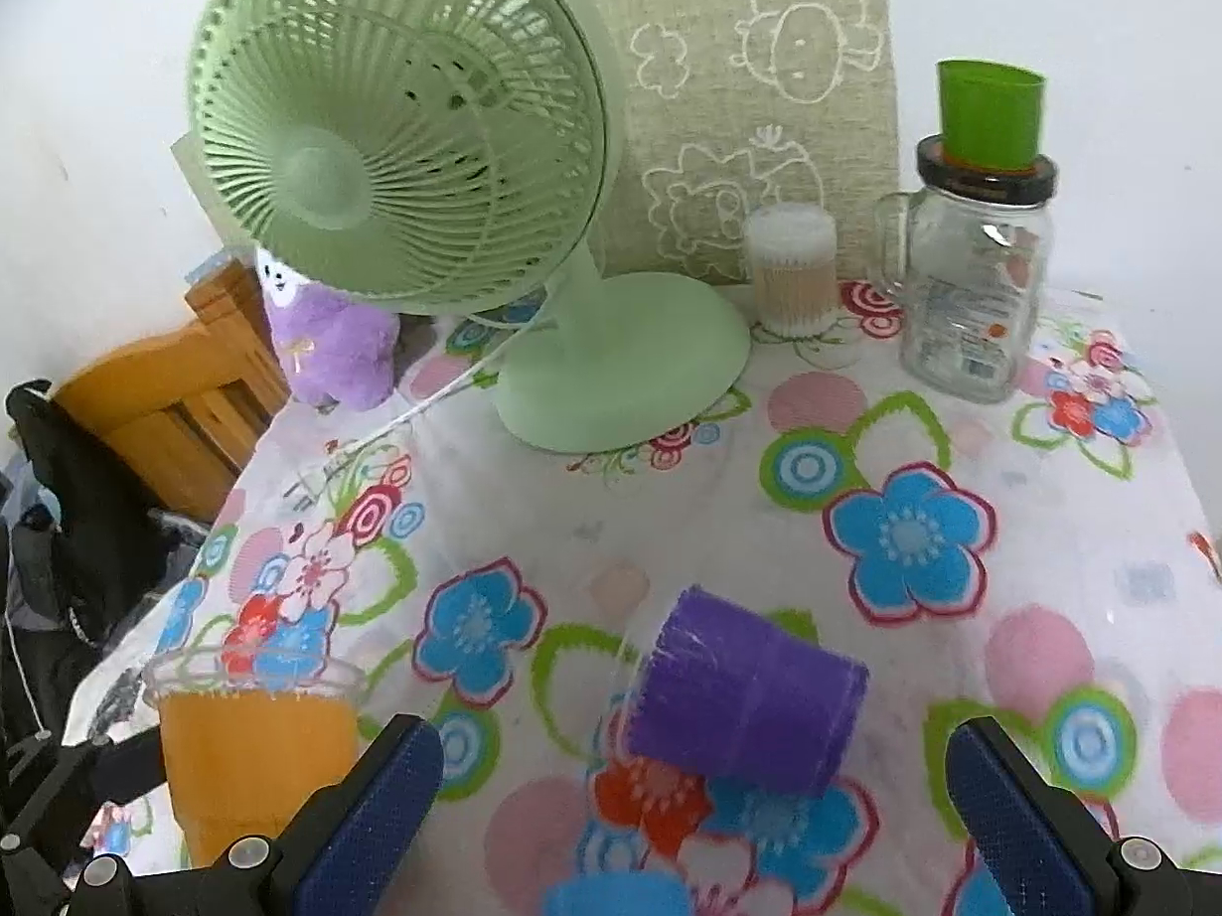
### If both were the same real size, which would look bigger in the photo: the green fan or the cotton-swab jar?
The green fan

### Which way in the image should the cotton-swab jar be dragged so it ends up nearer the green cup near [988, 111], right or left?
Right

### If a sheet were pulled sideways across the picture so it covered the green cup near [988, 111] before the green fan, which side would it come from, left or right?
Right

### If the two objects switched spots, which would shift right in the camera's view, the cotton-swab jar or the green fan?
The green fan

